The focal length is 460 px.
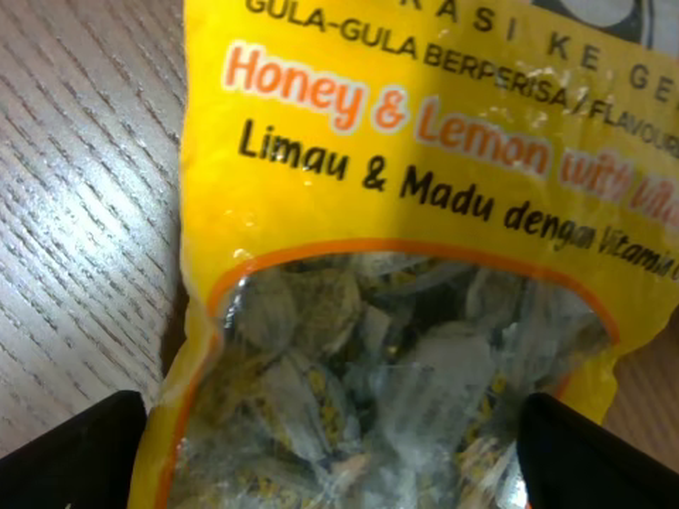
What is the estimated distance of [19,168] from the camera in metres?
0.09

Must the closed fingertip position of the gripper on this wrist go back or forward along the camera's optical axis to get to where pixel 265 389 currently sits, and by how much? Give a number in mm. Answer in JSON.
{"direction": "back", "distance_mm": 22}

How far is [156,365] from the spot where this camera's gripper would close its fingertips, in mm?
40

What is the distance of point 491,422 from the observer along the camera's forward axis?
81 mm

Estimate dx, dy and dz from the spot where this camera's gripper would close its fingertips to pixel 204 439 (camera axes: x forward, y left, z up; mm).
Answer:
(-19, 19, 3)

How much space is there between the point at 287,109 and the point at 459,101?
23mm

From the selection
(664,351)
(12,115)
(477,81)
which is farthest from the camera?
(664,351)

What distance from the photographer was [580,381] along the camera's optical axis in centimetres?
8.6

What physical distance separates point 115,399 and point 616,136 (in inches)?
3.88

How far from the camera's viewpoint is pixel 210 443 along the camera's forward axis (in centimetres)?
7.6

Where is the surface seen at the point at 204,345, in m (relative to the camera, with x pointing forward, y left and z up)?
(0.073, 0.022, -0.015)

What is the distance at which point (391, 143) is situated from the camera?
0.06 m

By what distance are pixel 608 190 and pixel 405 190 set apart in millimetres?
31

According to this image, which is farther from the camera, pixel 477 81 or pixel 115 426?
pixel 115 426

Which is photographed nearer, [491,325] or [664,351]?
[491,325]

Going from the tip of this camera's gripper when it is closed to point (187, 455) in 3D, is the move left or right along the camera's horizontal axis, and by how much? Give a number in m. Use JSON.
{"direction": "left", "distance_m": 0.022}

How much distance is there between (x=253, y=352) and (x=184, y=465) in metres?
0.02

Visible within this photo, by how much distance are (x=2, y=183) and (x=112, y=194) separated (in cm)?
2.1

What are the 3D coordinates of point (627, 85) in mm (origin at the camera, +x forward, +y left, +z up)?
(66, -41, 24)

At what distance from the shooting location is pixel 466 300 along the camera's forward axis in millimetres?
73

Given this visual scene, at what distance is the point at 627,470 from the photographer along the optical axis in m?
0.06

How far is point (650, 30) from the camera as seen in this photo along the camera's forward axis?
0.219ft

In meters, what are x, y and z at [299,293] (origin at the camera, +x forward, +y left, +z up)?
(0.070, 0.006, -0.006)

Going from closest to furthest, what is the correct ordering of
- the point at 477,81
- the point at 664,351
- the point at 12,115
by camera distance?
the point at 477,81
the point at 12,115
the point at 664,351

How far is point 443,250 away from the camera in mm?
69
